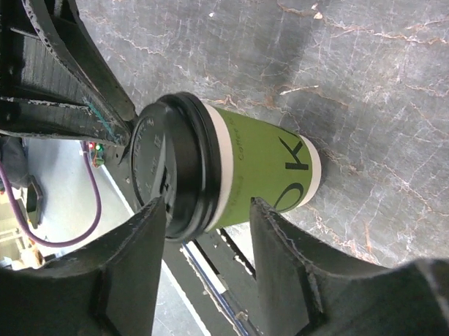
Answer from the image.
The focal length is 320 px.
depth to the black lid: 16.0 centimeters.
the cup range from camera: 16.2 centimeters.
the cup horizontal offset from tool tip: 0.4 centimeters to the right.
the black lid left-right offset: 1.7 centimeters to the left.
